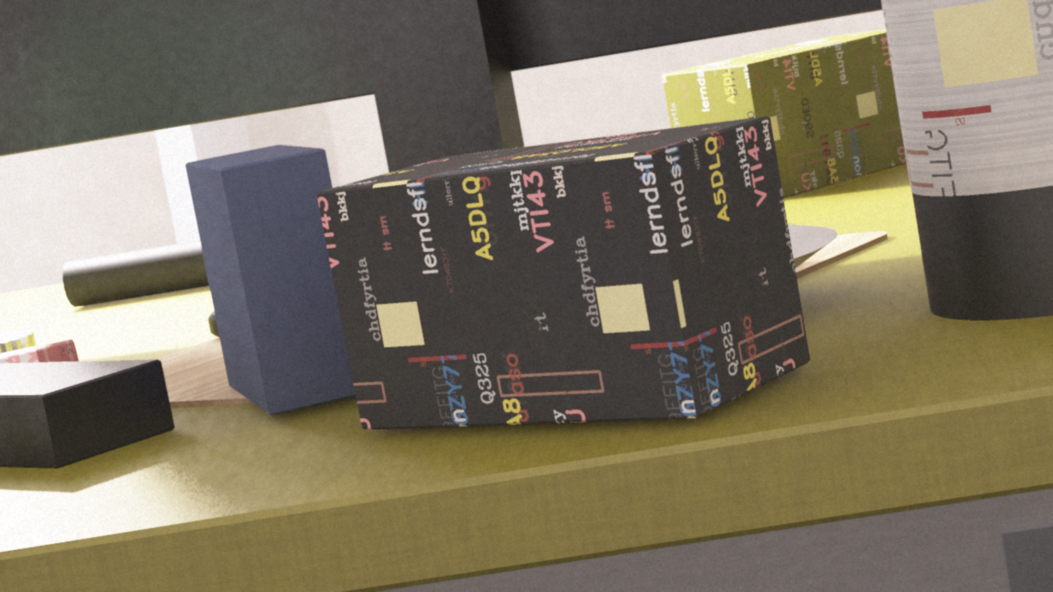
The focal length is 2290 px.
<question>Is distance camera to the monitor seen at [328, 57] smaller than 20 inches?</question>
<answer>No.</answer>
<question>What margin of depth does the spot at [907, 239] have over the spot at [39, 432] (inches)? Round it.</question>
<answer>~7 inches.</answer>
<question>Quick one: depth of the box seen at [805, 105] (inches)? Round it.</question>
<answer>~46 inches.</answer>
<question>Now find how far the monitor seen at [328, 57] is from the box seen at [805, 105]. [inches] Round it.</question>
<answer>~10 inches.</answer>
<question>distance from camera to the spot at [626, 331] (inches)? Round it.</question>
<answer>~25 inches.</answer>
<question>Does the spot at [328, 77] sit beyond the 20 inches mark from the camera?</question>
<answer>Yes.</answer>
